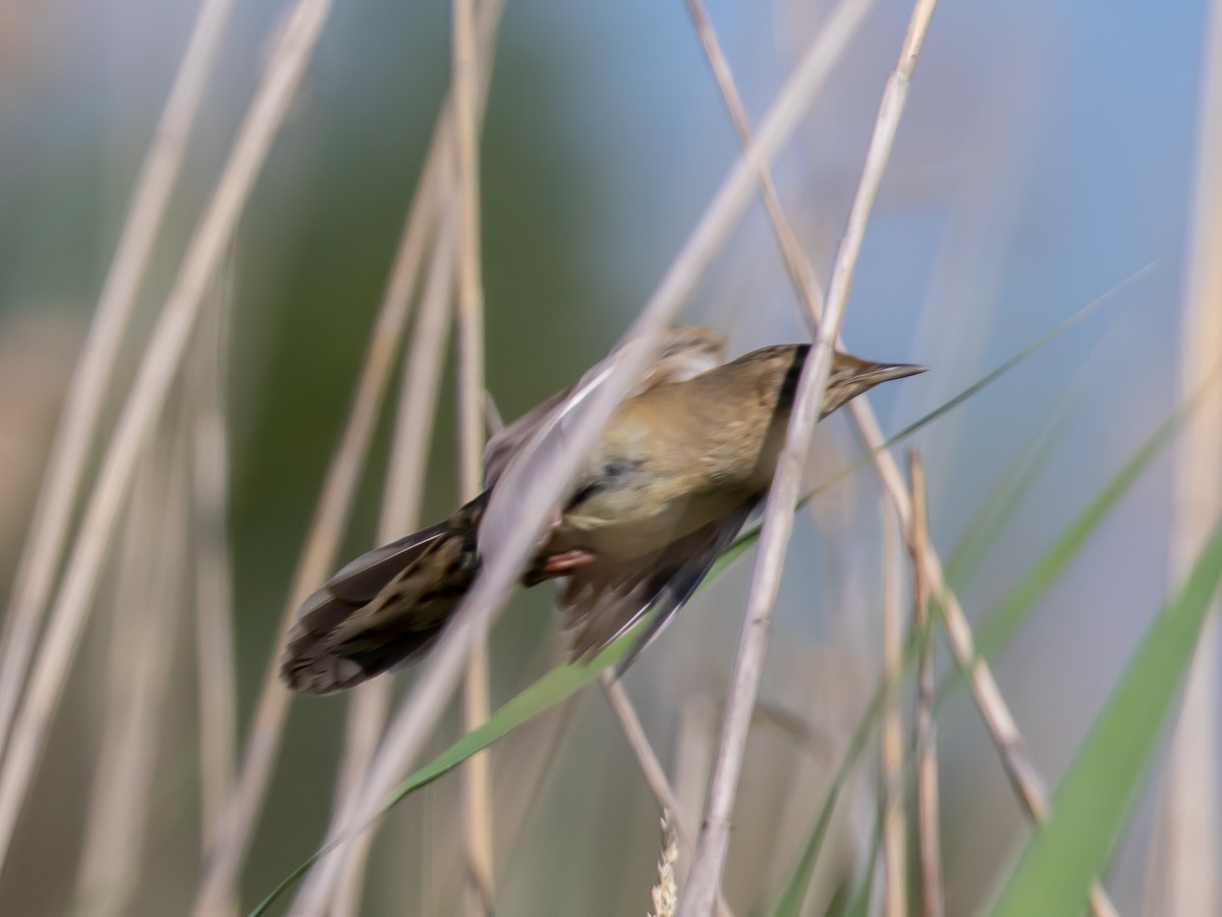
The range from the camera to the small brown bird is 40.9 centimetres.
Ranking the pale straw-colored stem @ 587,428 and pixel 736,288 by depth, the farther comes out as pixel 736,288.
A string stretched from the small brown bird @ 603,519 to pixel 1029,527 would measure 17.4 centimetres.
A straight line from pixel 26,305 to the pale straw-colored stem @ 587,428 would be 21.8 centimetres long.
The camera sees pixel 26,305 at a depth of 46.8 centimetres.
As far as I can tell, pixel 1029,527 is 53.8 centimetres from the camera.
The estimated depth of pixel 1017,116 from the camera is 47.2 centimetres.
